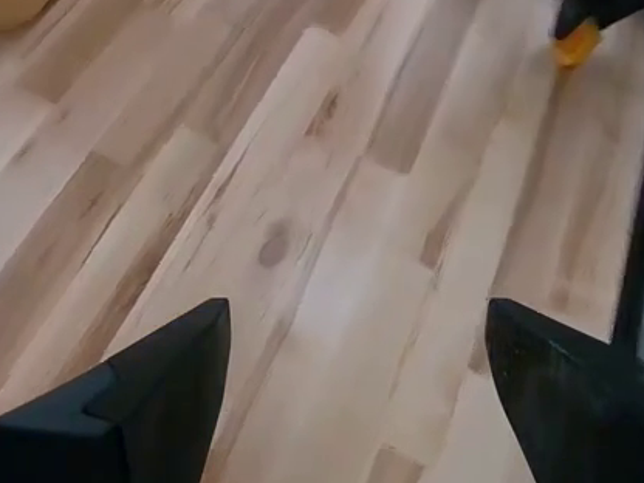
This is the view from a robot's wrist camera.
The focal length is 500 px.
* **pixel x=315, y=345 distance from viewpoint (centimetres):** 33.7
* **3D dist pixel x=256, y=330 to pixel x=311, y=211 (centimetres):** 9.7
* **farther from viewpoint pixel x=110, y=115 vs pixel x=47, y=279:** pixel x=110, y=115
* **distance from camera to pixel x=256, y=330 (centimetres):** 33.5
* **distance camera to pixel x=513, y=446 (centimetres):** 33.3
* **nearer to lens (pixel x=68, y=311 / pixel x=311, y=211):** pixel x=68, y=311
